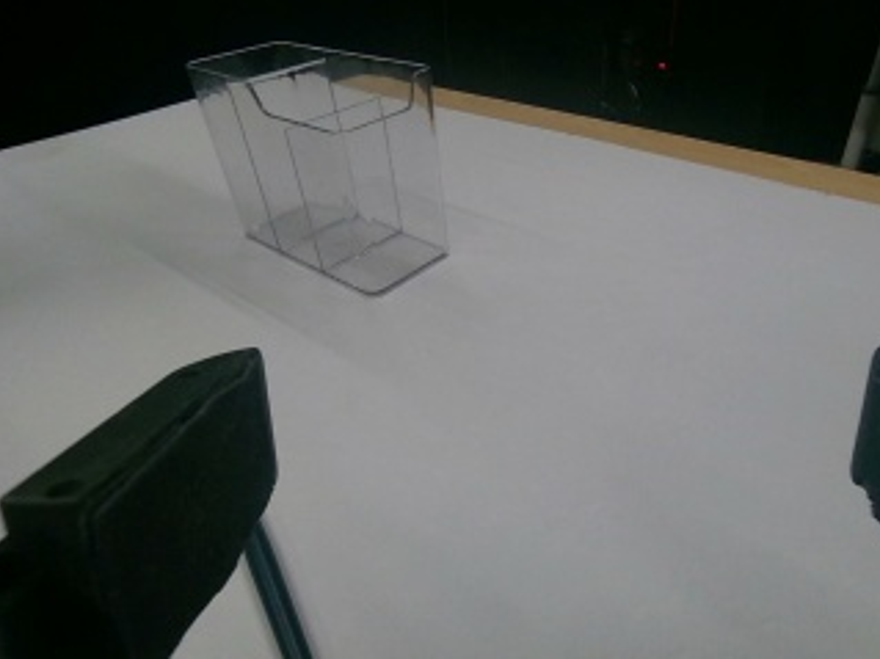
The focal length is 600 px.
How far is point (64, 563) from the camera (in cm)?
5.2
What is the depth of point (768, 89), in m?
1.582
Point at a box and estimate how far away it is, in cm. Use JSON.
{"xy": [324, 164], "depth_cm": 27.2}
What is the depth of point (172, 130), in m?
0.545
